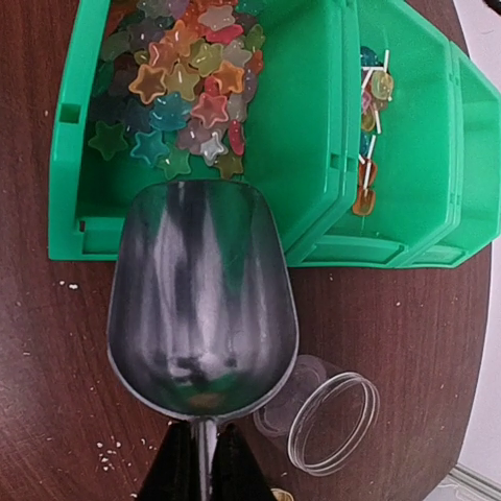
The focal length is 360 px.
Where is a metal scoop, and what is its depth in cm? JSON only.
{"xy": [205, 329], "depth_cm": 9.3}
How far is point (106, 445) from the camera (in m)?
0.22
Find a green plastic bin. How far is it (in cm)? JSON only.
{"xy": [294, 156], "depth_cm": 16.7}
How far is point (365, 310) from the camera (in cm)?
30.3
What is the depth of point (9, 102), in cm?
17.1
